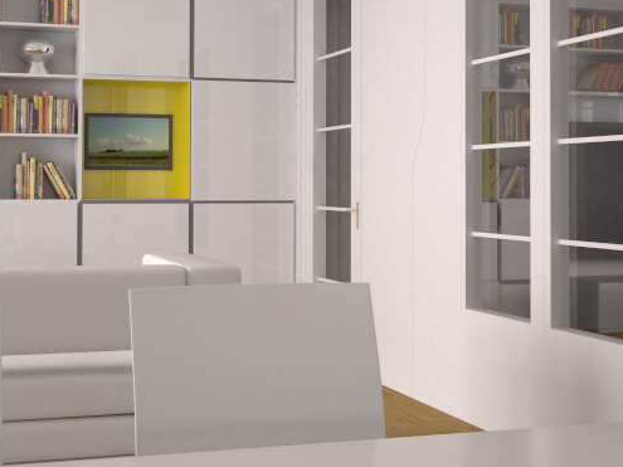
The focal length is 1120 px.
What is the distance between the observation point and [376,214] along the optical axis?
636 centimetres

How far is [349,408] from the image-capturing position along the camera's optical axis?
213 cm

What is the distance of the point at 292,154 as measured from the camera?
303 inches

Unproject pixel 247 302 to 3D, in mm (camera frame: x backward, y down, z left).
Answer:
(-2146, 132, 123)

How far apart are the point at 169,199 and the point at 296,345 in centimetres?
541

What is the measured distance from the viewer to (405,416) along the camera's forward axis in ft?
18.0

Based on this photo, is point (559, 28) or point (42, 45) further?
point (42, 45)

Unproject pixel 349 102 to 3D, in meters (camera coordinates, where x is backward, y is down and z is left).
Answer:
(-7.67, -0.90, -0.26)

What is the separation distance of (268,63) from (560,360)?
3728 millimetres

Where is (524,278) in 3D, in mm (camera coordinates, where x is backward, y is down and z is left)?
(-4906, 195, -925)

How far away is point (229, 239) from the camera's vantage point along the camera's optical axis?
7585mm

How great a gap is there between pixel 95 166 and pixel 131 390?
165 inches

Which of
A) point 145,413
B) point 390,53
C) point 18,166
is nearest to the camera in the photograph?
point 145,413

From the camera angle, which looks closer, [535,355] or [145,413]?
[145,413]

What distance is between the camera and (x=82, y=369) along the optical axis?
11.9 feet

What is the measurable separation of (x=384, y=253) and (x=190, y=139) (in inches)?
74.2

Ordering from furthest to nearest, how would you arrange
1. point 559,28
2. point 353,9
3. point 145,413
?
point 353,9 > point 559,28 > point 145,413

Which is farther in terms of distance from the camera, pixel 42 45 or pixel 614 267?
pixel 42 45

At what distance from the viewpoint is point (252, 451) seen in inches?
66.2

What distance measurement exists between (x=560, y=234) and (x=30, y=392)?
7.43 feet

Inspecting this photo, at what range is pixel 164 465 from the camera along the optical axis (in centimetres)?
160

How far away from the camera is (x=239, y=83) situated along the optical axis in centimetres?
756

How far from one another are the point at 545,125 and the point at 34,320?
2.28 meters
